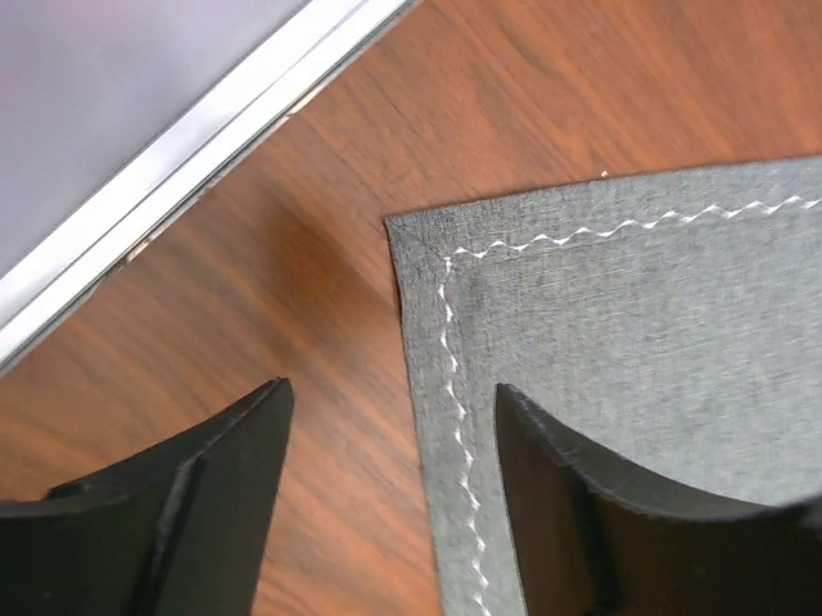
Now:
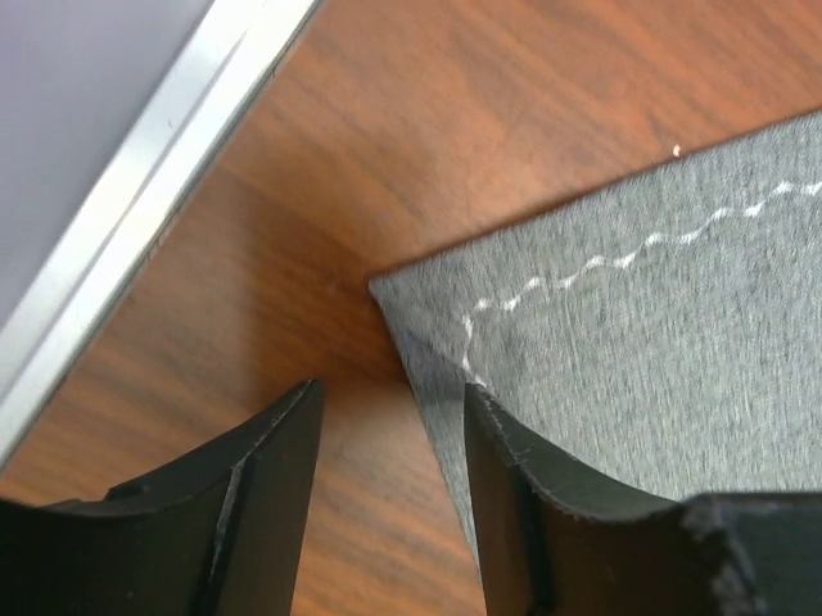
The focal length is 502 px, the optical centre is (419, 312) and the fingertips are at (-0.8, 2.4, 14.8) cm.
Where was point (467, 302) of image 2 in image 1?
[450, 246]
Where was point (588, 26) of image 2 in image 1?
[558, 78]
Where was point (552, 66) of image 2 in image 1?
[531, 98]
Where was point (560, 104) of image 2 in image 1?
[533, 125]
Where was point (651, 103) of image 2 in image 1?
[592, 138]
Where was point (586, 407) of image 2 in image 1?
[521, 347]
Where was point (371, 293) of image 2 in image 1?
[386, 224]
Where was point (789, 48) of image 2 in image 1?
[681, 122]
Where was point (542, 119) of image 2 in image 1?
[520, 133]
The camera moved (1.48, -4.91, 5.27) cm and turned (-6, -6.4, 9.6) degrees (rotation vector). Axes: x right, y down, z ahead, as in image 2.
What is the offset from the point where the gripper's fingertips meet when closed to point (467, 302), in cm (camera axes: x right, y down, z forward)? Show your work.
Match in image 1: (450, 246)
Lens distortion: small
Corrected for the turn = (450, 246) rotated by (6, 6.4, -9.6) degrees = (492, 181)
Parallax in y = 181 − 302 = -121 px
Pixels from centre = 181 − 312 = -131 px
Depth = (focal length × move down − pixels from centre × move ahead) ÷ parallax = (502 × (-4.91) − (-131) × 5.27) ÷ (-121) = (-2464.82 − (-690.37)) ÷ (-121) = -1774.45 ÷ (-121) = 14.7 cm
Right of the camera = (x − centre x) × depth ÷ focal length = (467 − 419) × 14.7 ÷ 502 = 1.4 cm
Down from the camera = (y − centre y) × depth ÷ focal length = (302 − 312) × 14.7 ÷ 502 = -0.3 cm
From the fingertips = (right, down, depth) − fingertips = (1.4, -0.3, 14.7) − (-0.8, 2.4, 14.8) = (2.2, -2.7, -0.1) cm
Between the fingers? no
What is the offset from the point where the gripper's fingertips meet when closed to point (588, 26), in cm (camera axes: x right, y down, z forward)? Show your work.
Match in image 1: (558, 78)
Lens distortion: small
Corrected for the turn = (558, 78) rotated by (6, 6.4, -9.6) degrees = (581, -27)
Parallax in y = -27 − 26 = -53 px
Pixels from centre = -27 − 312 = -339 px
Depth = (focal length × move down − pixels from centre × move ahead) ÷ parallax = (502 × (-4.91) − (-339) × 5.27) ÷ (-53) = (-2464.82 − (-1786.53)) ÷ (-53) = -678.29 ÷ (-53) = 12.8 cm
Right of the camera = (x − centre x) × depth ÷ focal length = (588 − 419) × 12.8 ÷ 502 = 4.3 cm
Down from the camera = (y − centre y) × depth ÷ focal length = (26 − 312) × 12.8 ÷ 502 = -7.3 cm
From the fingertips = (right, down, depth) − fingertips = (4.3, -7.3, 12.8) − (-0.8, 2.4, 14.8) = (5.1, -9.7, -2.0) cm
Between the fingers? no
